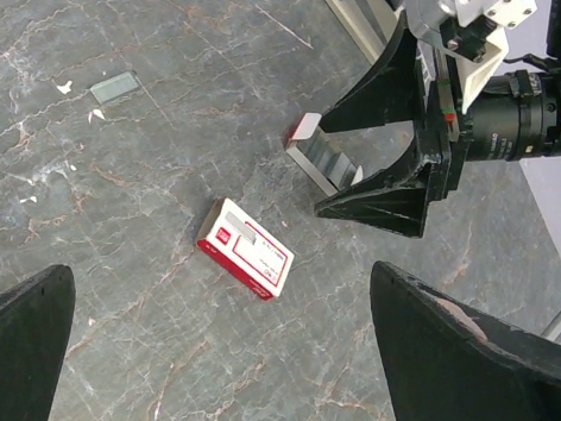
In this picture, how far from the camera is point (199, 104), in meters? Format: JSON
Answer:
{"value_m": 0.371}
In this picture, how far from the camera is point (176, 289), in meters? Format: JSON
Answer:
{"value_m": 0.315}
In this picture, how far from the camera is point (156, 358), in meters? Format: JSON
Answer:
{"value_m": 0.293}
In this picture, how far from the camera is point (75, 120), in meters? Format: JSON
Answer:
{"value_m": 0.300}
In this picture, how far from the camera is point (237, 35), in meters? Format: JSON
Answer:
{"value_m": 0.420}
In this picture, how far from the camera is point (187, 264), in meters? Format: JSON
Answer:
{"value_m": 0.326}
